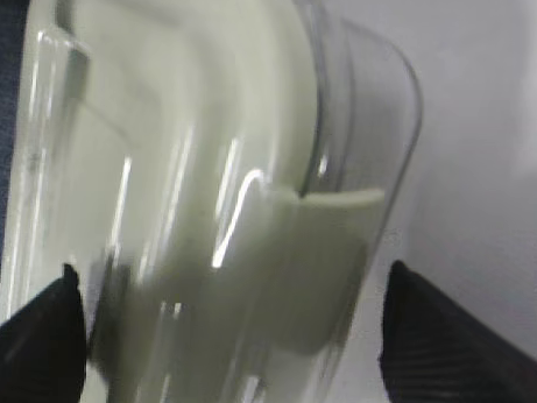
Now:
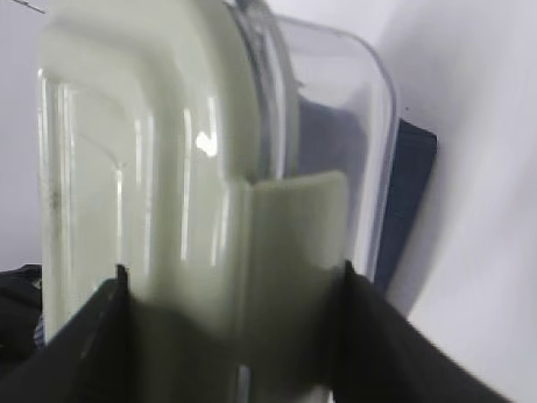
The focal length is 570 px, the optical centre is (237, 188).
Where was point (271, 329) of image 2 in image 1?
moved
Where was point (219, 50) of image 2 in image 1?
moved
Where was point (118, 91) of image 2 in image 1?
moved
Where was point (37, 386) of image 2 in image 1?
on the gripper
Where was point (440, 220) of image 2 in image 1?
out of view
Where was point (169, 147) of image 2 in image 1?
moved
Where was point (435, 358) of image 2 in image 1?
on the gripper
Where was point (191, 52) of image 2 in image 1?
moved
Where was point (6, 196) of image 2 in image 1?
out of view
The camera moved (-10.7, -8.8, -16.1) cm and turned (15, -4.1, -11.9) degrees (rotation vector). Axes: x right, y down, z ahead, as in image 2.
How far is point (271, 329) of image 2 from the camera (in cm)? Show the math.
Same point in image 1: it moved, so can't triangulate
Estimated depth ≈ 9.5 cm
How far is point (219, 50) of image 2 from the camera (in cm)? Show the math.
Same point in image 1: it moved, so can't triangulate
Estimated depth ≈ 9.0 cm
